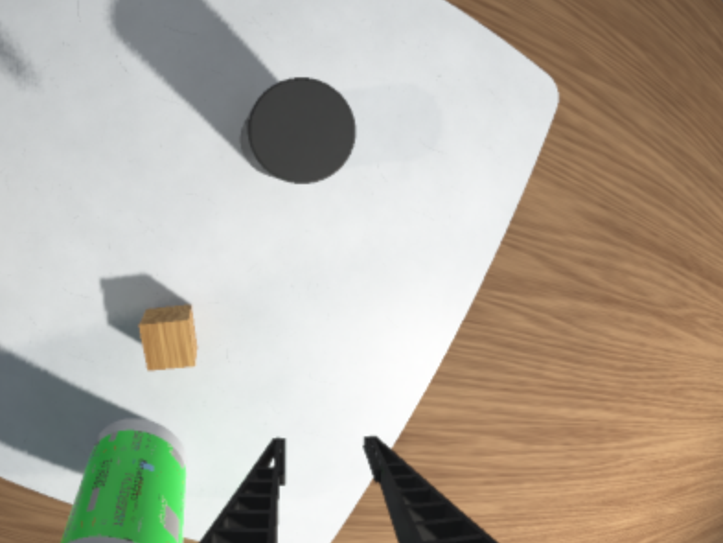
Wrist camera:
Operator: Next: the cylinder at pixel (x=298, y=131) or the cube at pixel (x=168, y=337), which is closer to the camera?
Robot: the cylinder
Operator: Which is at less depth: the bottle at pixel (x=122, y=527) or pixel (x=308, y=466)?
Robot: the bottle at pixel (x=122, y=527)
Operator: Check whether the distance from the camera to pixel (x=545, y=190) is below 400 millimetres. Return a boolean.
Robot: true
